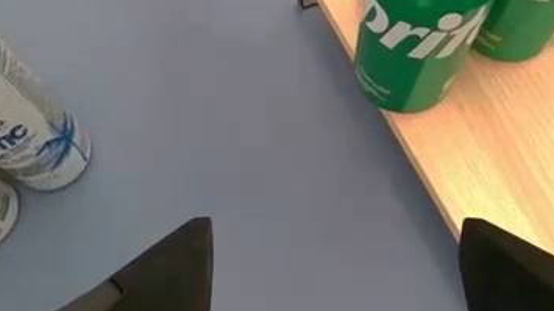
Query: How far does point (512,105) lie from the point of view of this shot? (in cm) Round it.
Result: 33 cm.
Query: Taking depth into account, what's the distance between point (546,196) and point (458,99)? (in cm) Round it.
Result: 8 cm.
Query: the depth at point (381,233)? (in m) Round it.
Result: 0.34 m.
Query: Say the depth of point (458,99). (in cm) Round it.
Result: 33 cm.
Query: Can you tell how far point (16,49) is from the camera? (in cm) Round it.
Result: 42 cm.
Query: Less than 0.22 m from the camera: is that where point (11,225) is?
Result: No.
